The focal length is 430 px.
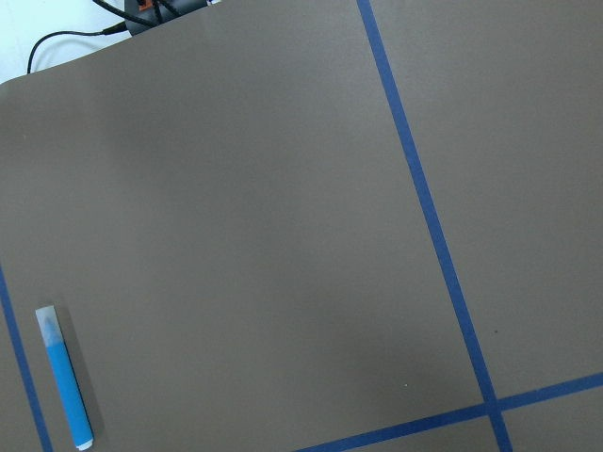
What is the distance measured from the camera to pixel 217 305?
0.39m

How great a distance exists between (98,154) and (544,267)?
1.316 ft

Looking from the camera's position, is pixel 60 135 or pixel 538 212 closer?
pixel 538 212

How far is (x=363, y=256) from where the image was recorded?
370 mm

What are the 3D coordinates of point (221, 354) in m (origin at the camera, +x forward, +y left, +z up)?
(0.385, 0.071, -0.115)

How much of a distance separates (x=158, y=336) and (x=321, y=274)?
15.9cm

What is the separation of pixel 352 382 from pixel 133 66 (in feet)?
1.14

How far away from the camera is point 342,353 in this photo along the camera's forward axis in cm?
37.0

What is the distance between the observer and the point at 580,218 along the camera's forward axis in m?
0.35

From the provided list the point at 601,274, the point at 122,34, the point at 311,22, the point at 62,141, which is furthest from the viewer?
the point at 122,34

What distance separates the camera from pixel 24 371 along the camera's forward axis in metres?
0.41

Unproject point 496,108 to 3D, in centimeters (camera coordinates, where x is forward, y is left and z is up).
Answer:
(35.7, -16.0, 9.5)

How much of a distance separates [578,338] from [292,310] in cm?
23.1

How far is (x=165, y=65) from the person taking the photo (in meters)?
0.40

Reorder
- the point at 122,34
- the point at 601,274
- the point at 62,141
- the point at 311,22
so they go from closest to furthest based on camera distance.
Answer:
1. the point at 601,274
2. the point at 311,22
3. the point at 62,141
4. the point at 122,34

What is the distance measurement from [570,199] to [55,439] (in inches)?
19.70

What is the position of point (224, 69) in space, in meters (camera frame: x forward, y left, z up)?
(0.390, 0.069, 0.140)

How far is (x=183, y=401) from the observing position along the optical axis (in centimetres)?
38.9

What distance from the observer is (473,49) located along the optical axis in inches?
14.21

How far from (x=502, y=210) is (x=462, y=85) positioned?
10.9 cm

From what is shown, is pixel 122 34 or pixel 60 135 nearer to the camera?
pixel 60 135

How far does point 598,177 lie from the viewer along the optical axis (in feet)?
1.13
